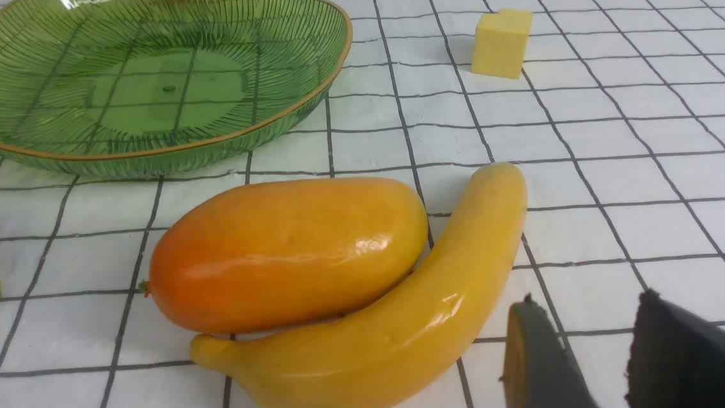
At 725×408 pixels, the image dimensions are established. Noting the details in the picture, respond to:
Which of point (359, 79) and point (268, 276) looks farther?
point (359, 79)

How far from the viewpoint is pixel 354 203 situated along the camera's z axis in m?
0.244

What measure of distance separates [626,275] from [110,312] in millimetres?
249

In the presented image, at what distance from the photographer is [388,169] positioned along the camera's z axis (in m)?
0.345

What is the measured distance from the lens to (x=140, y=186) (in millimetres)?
336

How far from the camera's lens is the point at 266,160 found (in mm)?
352

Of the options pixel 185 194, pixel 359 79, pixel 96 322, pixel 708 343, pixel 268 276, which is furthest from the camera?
pixel 359 79

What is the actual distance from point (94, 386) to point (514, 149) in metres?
0.261

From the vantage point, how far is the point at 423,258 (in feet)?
0.912

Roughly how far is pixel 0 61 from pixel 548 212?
379 mm

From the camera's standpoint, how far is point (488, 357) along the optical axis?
0.253m

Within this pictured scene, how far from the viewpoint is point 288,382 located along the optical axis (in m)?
0.201

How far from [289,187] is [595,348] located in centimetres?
15.3

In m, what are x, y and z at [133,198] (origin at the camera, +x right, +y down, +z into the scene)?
(-0.129, -0.003, 0.329)

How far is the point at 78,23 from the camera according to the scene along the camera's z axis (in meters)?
0.455

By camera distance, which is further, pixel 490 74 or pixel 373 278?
pixel 490 74

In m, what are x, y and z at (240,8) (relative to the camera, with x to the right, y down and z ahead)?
(-0.098, -0.156, 0.464)

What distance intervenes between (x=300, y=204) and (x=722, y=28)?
41.2 cm

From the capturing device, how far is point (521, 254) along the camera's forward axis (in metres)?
0.297

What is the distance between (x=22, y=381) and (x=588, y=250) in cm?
27.0

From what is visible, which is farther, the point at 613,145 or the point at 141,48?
the point at 141,48

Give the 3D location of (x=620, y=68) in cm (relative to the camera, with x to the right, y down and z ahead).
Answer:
(18.9, -9.9, 42.5)

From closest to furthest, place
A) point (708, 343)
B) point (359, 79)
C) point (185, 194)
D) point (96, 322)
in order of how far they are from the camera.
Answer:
point (708, 343) → point (96, 322) → point (185, 194) → point (359, 79)
